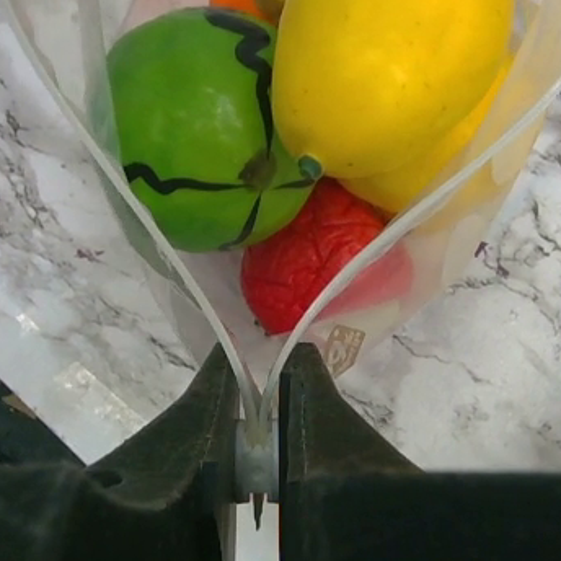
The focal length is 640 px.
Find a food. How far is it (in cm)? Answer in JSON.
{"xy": [206, 163], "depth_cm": 18.6}
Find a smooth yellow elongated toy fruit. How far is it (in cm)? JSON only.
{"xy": [390, 189], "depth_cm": 19.6}
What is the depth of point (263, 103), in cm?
18.4
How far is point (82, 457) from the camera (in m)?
0.314
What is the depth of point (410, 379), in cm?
31.1
